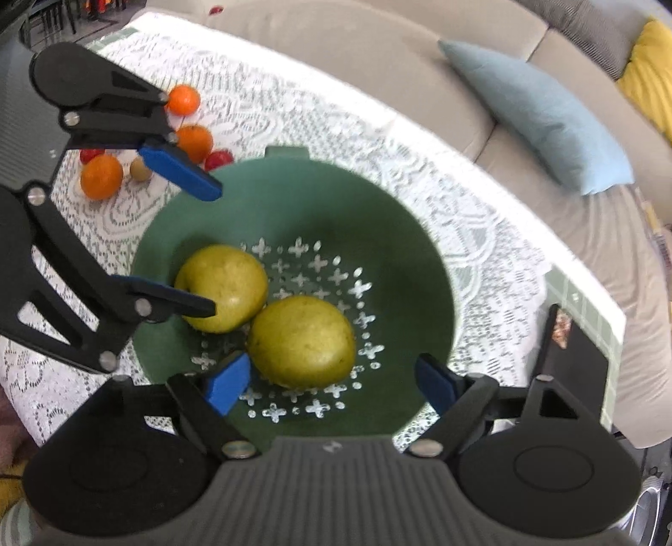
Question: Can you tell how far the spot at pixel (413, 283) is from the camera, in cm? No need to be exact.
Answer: roughly 22 cm

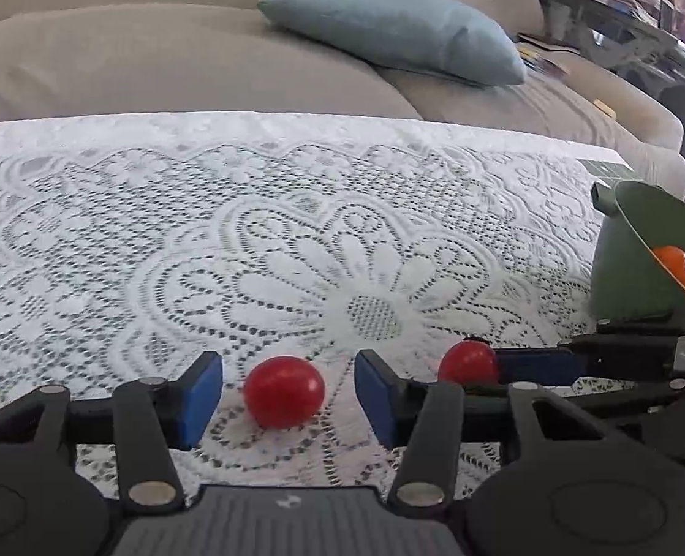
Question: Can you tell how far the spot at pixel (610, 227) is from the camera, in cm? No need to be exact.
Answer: roughly 25 cm

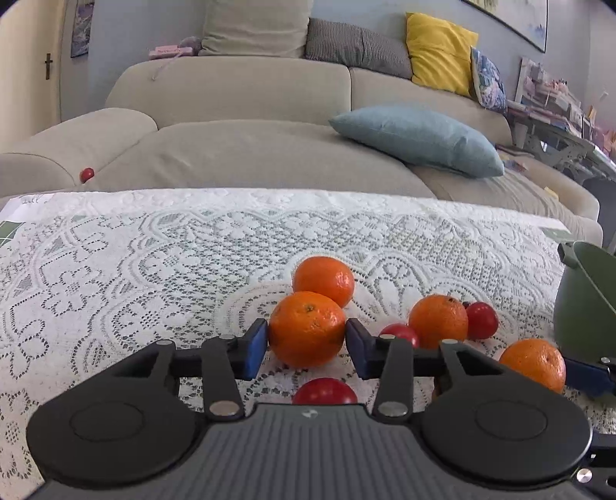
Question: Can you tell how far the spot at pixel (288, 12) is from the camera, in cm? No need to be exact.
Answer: roughly 85 cm

